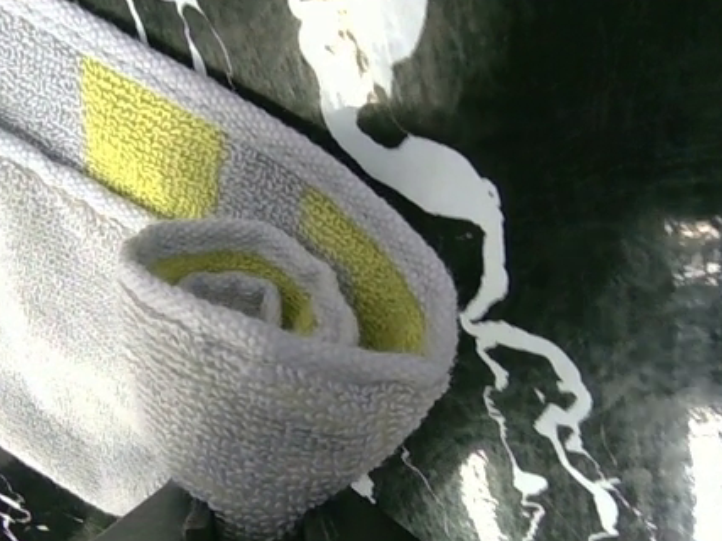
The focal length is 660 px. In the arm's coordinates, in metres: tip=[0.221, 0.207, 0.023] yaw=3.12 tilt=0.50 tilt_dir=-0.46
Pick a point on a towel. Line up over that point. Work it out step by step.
Towel: pixel (34, 217)
Going straight down, the gripper lands at: (285, 406)
Error right in the image ≈ -0.056 m
Error up in the image ≈ 0.044 m
Image right, in the arm's axes = (cos(yaw), sin(yaw)) = (cos(3.12), sin(3.12)) = (-1.000, 0.022)
Image up, in the arm's axes = (-sin(yaw), cos(yaw)) = (-0.022, -1.000)
Move = error right × image right + error up × image up = -0.056 × (-1.000, 0.022) + 0.044 × (-0.022, -1.000) = (0.055, -0.045) m
Goal = tip + move = (0.221, 0.207) + (0.055, -0.045) = (0.276, 0.162) m
Length of the move = √(0.055² + (-0.045)²) = 0.071 m
Lined up already (within 0.02 m)? 0.071 ≥ 0.02, so no
